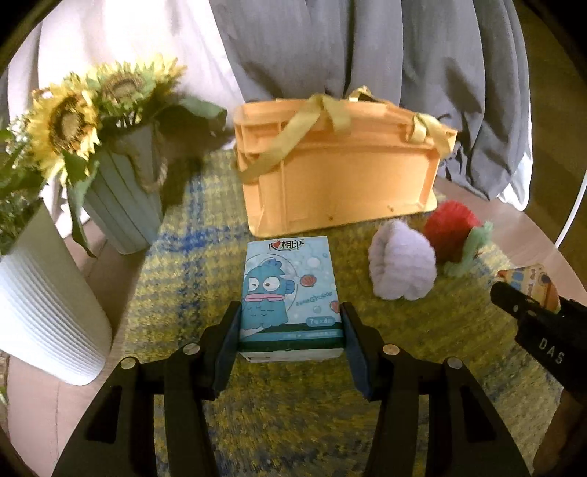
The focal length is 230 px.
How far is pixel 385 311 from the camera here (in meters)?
0.194

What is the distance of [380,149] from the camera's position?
225 mm

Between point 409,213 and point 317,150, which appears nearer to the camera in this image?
point 317,150

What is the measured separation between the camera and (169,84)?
0.215m

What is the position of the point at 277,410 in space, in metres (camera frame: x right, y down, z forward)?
(-0.010, 0.117, 0.134)

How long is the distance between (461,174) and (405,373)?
0.571 metres

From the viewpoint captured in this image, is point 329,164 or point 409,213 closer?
point 329,164

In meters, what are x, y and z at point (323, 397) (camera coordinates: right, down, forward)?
(0.024, 0.110, 0.140)

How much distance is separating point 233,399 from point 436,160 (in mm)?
353

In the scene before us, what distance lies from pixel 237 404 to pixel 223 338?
98mm

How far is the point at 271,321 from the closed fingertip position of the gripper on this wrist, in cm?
2.8

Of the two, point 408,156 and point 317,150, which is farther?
point 408,156

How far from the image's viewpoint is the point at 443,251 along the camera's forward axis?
21.7 cm

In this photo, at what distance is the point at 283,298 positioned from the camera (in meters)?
0.112

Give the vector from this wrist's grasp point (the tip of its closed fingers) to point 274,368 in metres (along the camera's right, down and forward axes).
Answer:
(-0.012, 0.059, 0.029)

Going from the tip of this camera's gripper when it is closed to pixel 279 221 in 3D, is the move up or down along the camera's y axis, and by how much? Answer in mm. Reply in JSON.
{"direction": "up", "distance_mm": 68}

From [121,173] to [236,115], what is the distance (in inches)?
5.83

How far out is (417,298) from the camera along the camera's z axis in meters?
0.192

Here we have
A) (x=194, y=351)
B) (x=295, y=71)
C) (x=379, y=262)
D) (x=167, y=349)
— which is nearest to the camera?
(x=194, y=351)

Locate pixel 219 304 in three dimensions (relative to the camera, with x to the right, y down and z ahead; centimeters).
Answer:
(-6.8, 5.3, 20.5)

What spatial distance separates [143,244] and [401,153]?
363 mm

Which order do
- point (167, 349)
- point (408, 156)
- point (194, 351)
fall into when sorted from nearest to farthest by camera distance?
point (194, 351) → point (167, 349) → point (408, 156)

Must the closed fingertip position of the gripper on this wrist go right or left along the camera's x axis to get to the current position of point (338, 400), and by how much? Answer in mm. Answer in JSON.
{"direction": "right", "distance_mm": 35}

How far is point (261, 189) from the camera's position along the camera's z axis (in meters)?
0.236

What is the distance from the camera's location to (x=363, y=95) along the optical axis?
32.4 cm

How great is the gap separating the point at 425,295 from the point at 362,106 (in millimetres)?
337

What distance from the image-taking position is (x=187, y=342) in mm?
174
